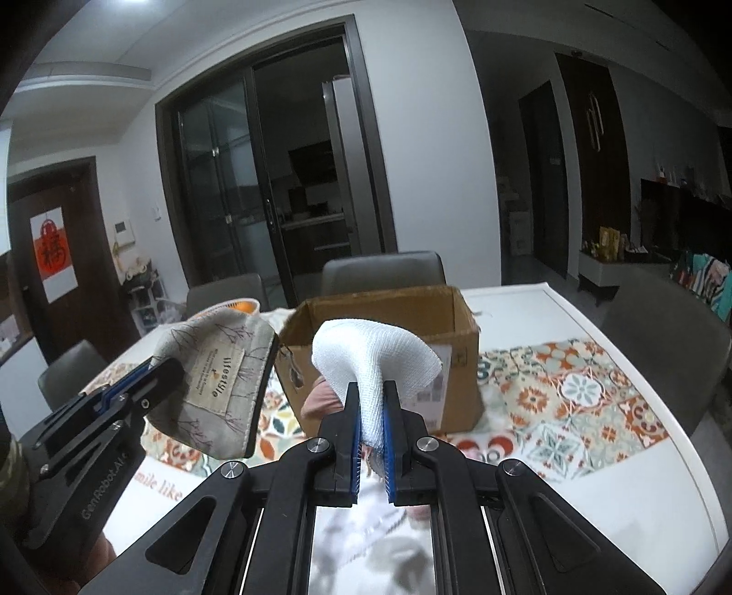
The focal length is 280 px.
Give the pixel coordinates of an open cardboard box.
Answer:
(457, 321)

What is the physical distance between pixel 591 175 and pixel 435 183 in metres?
1.727

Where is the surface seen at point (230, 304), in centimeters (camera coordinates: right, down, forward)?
(-41.7, -3.3, 77.5)

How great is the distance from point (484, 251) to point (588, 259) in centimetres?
130.9

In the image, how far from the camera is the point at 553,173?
225.9cm

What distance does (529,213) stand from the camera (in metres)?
2.977

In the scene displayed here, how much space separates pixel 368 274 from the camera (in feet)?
2.692

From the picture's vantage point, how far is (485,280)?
1534 millimetres

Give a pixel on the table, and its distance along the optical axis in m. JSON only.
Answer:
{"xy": [595, 379], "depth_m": 0.344}

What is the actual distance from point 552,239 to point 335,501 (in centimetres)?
343.2

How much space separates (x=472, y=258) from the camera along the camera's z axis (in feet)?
4.894

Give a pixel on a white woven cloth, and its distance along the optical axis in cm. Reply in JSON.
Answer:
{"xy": [370, 352], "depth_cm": 13.0}

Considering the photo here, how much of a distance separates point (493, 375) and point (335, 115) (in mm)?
1741

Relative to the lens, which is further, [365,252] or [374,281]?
[365,252]

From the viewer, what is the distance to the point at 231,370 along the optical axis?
0.154 meters

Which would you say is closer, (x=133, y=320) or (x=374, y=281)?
(x=374, y=281)

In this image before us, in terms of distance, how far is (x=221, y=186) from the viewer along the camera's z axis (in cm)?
158.7

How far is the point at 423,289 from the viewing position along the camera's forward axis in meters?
0.405

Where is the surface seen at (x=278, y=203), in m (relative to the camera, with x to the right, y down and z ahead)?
(-1.276, -1.567, 3.592)

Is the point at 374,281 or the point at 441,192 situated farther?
the point at 441,192
